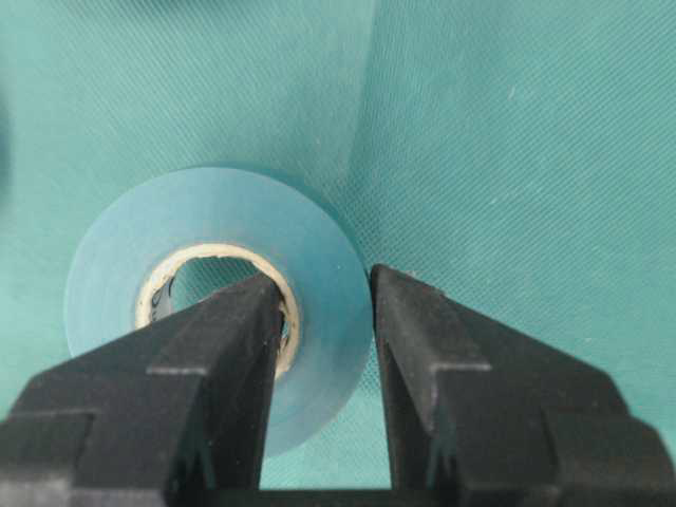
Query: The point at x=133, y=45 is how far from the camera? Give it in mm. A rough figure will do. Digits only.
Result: 180
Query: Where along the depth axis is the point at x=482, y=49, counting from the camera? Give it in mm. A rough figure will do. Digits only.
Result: 179
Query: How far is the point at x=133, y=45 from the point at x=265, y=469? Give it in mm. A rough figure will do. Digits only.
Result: 126
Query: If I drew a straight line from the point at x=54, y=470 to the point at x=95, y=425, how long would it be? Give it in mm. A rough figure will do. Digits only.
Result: 7
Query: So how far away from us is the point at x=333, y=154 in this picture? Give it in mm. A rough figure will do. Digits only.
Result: 186
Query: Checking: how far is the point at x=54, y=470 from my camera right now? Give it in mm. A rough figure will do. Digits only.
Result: 78
